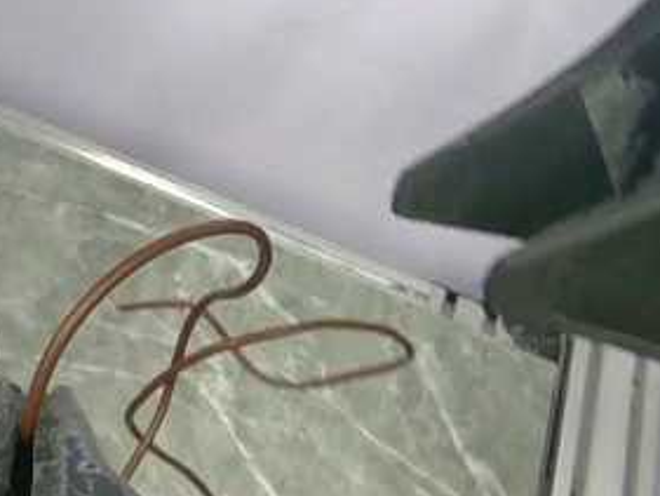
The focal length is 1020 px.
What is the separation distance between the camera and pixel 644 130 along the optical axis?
294 millimetres

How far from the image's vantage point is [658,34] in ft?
0.939

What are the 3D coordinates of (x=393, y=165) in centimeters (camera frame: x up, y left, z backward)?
(5.5, -3.9, -72.3)

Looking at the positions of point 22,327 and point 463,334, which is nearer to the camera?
point 22,327

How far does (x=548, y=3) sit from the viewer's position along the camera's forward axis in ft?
2.062

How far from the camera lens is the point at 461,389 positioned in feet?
2.190

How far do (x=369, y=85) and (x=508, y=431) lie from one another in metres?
0.233

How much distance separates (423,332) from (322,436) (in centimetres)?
12.0

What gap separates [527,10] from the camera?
634mm

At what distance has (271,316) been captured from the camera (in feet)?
2.159

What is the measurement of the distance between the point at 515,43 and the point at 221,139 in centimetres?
21.0

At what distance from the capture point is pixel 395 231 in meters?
0.752

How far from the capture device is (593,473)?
65.5cm

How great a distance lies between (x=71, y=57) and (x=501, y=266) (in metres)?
0.558

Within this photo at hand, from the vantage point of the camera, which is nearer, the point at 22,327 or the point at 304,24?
the point at 22,327

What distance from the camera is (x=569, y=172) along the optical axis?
0.958 feet

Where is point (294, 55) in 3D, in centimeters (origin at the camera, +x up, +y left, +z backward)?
(12.6, 2.6, -68.3)

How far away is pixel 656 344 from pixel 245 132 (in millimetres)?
518

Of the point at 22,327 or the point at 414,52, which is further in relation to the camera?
the point at 414,52

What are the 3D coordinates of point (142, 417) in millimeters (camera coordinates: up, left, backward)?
(-97, 107, -570)

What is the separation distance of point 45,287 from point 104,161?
13.3 cm
